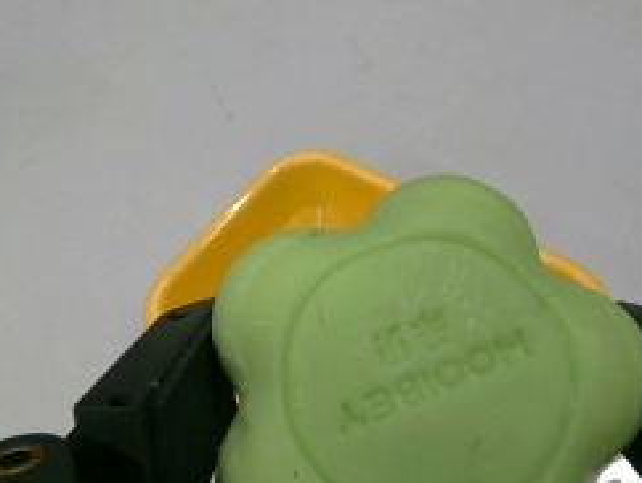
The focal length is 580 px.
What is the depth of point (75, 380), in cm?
21.3
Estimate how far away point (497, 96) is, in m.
0.27
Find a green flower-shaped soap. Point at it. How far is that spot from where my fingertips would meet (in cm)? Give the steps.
Where the fingertips would meet: at (413, 351), depth ≈ 11.2 cm
Green flower-shaped soap: at (441, 375), depth ≈ 6.9 cm
Ahead = object depth − fingertip depth = 6.9 − 11.2 = -4.3 cm
Right of the fingertips ≈ 0.0 cm
Down from the fingertips ≈ 0.0 cm
Distance = √(ahead² + right² + down²) = √((-4.3)² + 0.0² + 0.0²) = 4.3 cm
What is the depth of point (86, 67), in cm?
30.7
